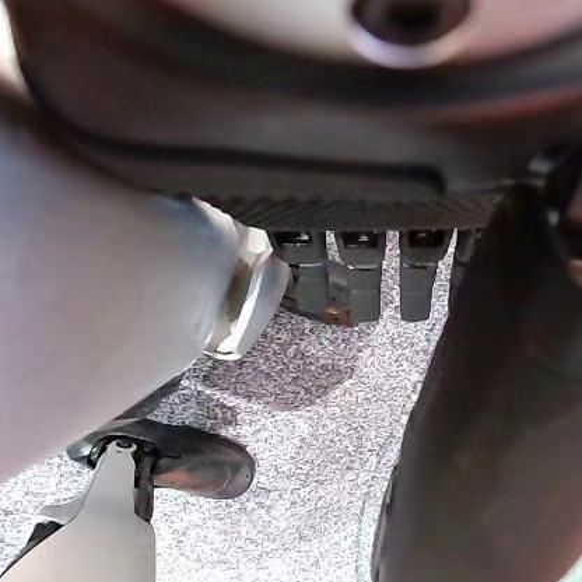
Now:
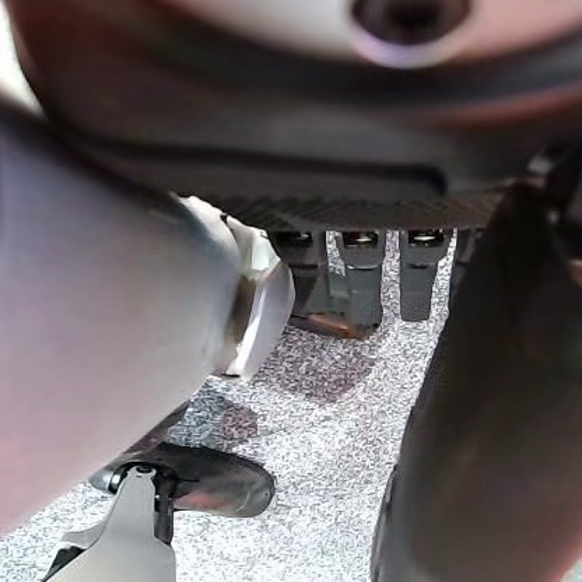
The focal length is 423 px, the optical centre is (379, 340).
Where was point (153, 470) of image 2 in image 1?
[133, 446]
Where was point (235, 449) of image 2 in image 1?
[218, 430]
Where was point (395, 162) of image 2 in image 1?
on the gripper
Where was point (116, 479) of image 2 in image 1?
[95, 452]
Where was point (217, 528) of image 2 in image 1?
[195, 508]
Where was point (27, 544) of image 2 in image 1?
out of view
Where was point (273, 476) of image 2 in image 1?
[255, 458]
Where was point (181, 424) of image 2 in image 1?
[164, 401]
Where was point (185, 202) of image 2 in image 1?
hidden
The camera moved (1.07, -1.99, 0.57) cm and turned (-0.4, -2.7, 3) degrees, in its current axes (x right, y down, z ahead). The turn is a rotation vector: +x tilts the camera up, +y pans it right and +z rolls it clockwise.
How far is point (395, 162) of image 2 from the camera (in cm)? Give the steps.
In image 1: it moves with the camera, so can't triangulate
Depth by eye ≈ 5.6 cm
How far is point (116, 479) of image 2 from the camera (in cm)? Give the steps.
In image 1: (95, 452)
Lens distortion: small
With the camera's turn undone = (95, 452) rotated by (0.4, 2.7, -3) degrees = (129, 459)
Parallax in y = 459 − 479 = -20 px
Pixels from centre = 459 − 340 = 119 px
Depth = (focal length × move down − pixels from centre × move ahead) / parallax = (423 × (-1.99) − 119 × 0.57) / (-20) = (-841.77 − 67.83) / (-20) = -909.6 / (-20) = 45.5 cm
